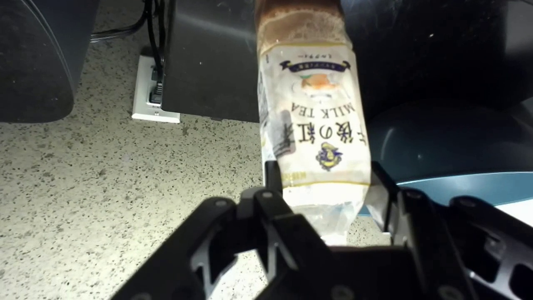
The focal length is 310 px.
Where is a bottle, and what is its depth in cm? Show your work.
Position in the image: (311, 119)
Edge pixels: (260, 125), (363, 117)
Size in the image = √((363 − 260)² + (125 − 117)²) = 103 px
Physical size ≈ 5.5 cm
Depth = focal length × physical size ÷ size in the image = 310 × 5.5 ÷ 103 = 16.6 cm
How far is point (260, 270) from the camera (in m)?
0.49
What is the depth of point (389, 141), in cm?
38.4
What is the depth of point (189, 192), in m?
0.46
